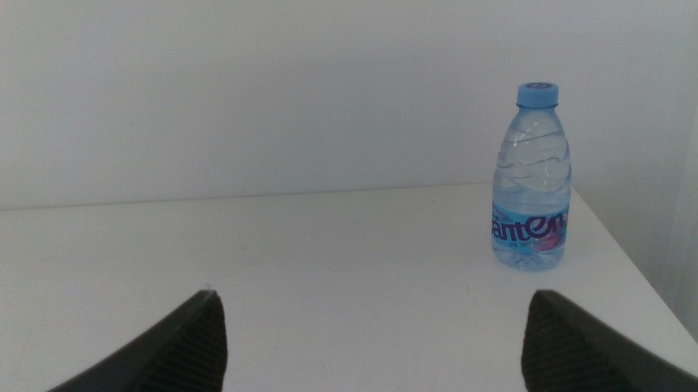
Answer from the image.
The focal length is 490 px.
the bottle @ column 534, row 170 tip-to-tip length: 16.6 cm
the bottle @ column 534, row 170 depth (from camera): 41.5 cm
